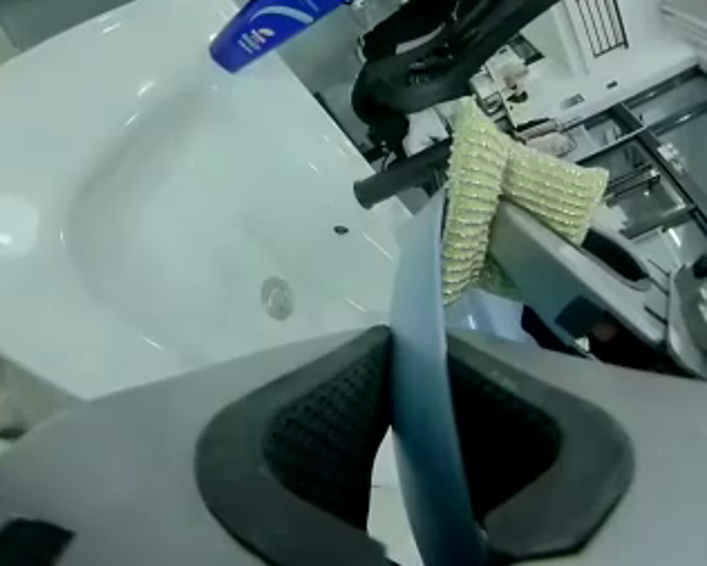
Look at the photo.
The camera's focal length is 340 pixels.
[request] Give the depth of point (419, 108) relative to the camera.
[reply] approximately 76 cm
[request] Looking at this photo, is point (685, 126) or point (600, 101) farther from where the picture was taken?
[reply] point (600, 101)
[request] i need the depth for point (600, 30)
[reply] approximately 377 cm
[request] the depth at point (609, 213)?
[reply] approximately 384 cm
